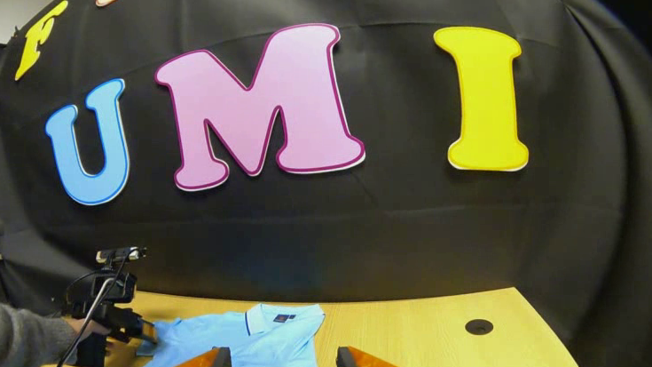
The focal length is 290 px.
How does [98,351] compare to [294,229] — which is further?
[294,229]

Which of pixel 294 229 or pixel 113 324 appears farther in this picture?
pixel 294 229

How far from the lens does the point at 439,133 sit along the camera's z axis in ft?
1.470

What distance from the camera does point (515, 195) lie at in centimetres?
44.8

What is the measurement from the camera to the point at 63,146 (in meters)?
0.493

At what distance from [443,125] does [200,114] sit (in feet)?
1.390

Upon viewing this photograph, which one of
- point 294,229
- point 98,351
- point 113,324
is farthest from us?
point 294,229

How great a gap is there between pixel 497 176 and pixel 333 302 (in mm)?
436

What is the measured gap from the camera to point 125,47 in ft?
1.476

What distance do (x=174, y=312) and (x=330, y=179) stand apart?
51.3 centimetres

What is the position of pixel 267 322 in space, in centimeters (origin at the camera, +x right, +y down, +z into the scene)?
(-11.6, 32.7, 52.1)

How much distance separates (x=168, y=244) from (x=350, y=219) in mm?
415

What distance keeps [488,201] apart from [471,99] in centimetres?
20.2

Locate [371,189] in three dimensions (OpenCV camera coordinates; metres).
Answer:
(0.078, 0.011, 0.484)

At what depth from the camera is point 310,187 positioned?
0.493 metres

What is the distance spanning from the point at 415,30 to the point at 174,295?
894 millimetres

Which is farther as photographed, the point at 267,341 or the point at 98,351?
the point at 267,341

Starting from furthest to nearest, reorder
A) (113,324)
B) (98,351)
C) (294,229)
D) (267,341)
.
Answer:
(294,229), (267,341), (113,324), (98,351)

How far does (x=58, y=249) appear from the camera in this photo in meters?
0.596

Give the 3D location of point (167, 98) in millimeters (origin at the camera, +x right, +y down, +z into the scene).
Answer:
(-295, -200, 469)

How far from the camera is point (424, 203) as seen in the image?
479 millimetres

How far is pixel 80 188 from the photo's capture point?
1.698ft

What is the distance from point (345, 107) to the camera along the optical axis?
0.458 m
